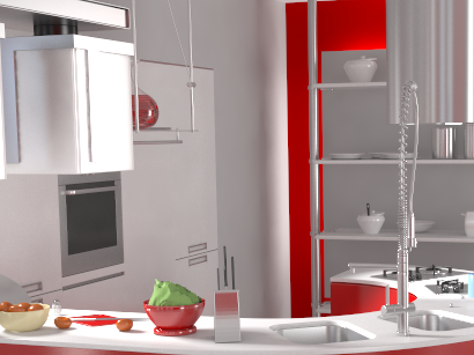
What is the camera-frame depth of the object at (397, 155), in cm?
687.5
